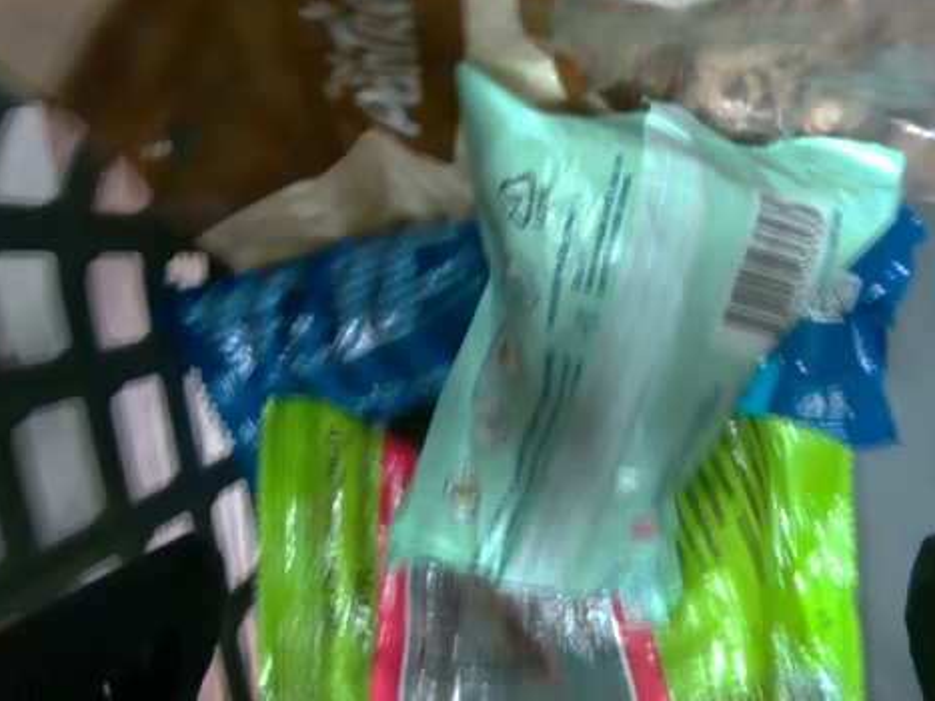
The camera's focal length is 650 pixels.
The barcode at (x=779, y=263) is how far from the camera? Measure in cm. 12.1cm
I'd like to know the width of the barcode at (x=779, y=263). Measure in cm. 1.4cm
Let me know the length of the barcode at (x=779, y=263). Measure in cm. 2.5cm
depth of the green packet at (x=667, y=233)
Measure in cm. 11.6cm
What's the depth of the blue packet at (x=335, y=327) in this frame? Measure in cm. 16.0cm
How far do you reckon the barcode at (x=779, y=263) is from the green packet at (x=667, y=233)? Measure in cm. 2.3cm
